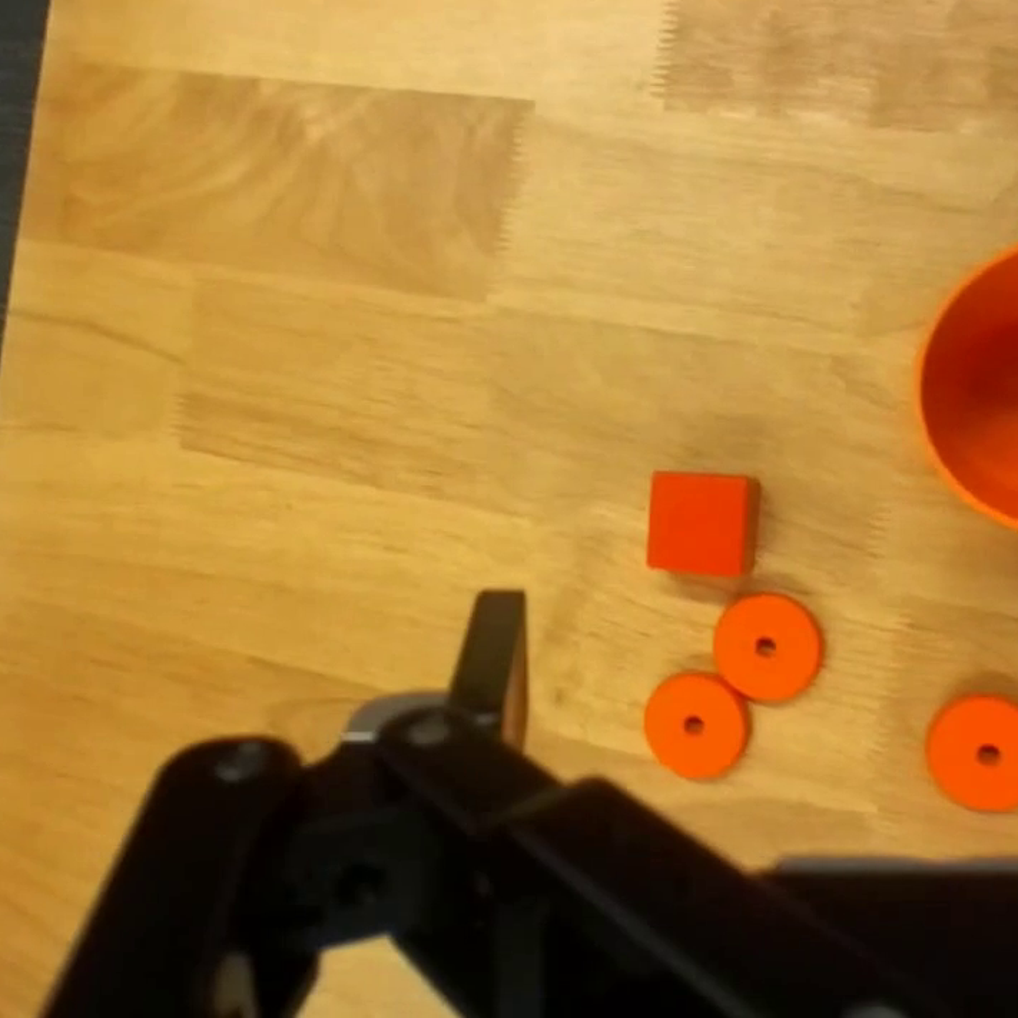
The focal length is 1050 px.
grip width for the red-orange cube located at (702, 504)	3.5 centimetres
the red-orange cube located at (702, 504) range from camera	34.3 centimetres
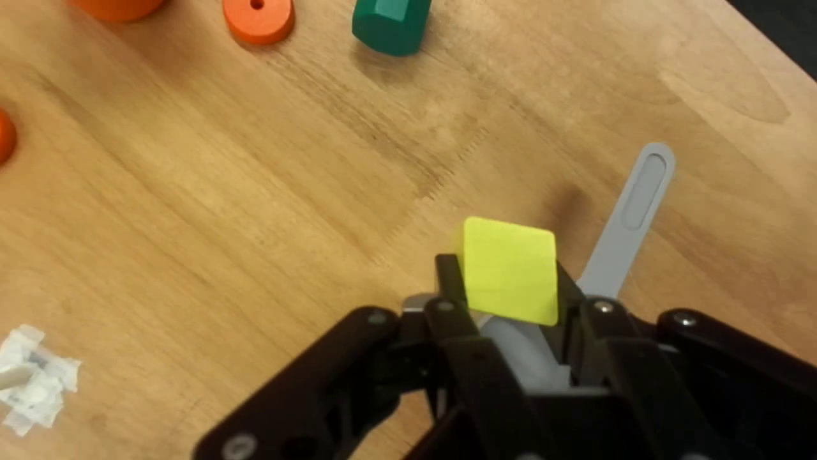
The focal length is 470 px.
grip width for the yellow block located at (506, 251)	3.1 centimetres
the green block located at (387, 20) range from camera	23.3 centimetres
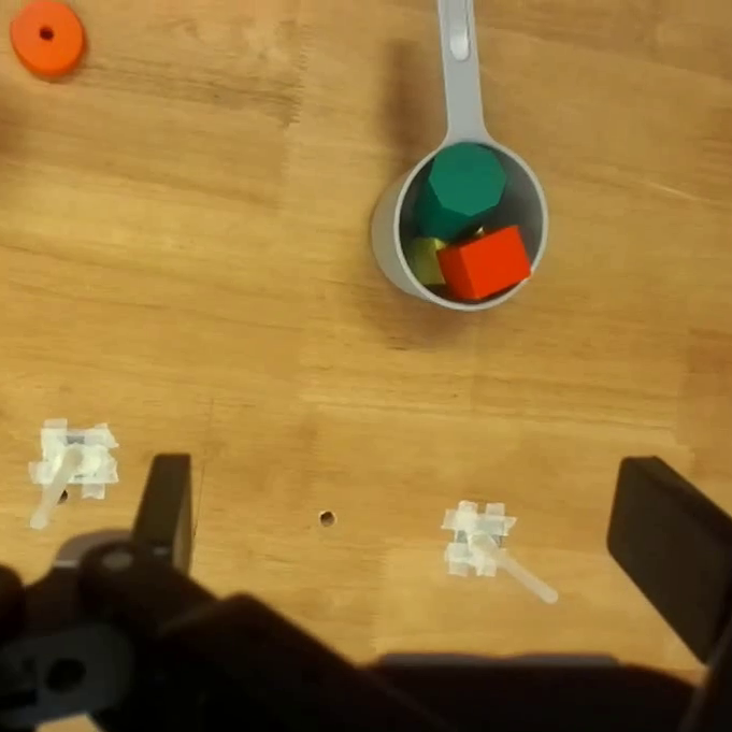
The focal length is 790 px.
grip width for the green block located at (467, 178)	3.8 centimetres
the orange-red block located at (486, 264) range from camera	40.4 centimetres
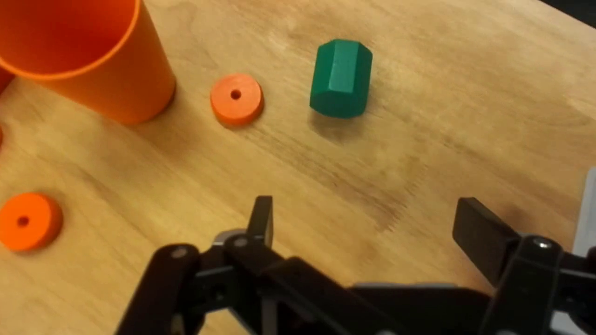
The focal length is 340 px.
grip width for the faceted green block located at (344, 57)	3.6 centimetres
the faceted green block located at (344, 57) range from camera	21.6 centimetres
